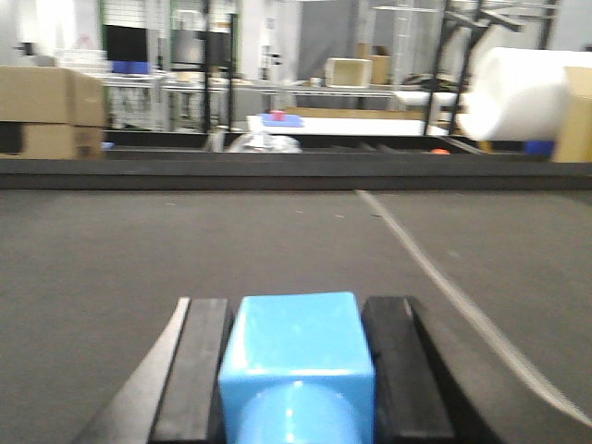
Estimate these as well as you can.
What is the distance between the camera and the spot at pixel column 101, row 362? Give it in mm.
Answer:
Measured from the camera, the spot at pixel column 101, row 362 is 542 mm away.
Find how much deeper the spot at pixel column 85, row 193 is than the spot at pixel column 183, row 331 in this image. Give it in mm.
Answer:
The spot at pixel column 85, row 193 is farther from the camera than the spot at pixel column 183, row 331 by 1006 mm.
Compute the depth of the spot at pixel column 108, row 347 in camera coordinates. Give it in mm.
Answer:
The camera is separated from the spot at pixel column 108, row 347 by 568 mm.
